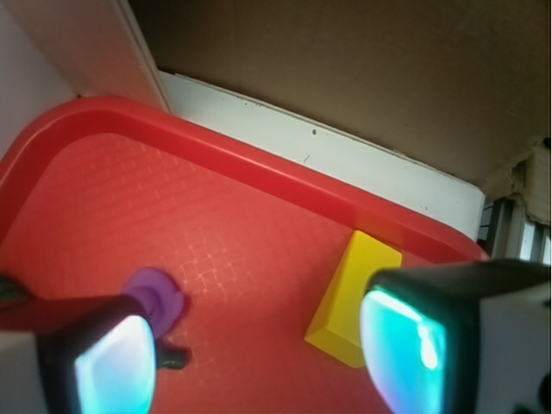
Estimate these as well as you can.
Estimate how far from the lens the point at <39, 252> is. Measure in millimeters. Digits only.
154
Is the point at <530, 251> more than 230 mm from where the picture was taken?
no
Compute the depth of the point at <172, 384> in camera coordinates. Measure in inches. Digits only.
5
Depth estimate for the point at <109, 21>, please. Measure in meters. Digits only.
0.11
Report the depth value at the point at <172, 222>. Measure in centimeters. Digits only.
16
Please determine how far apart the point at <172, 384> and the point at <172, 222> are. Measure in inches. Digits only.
3
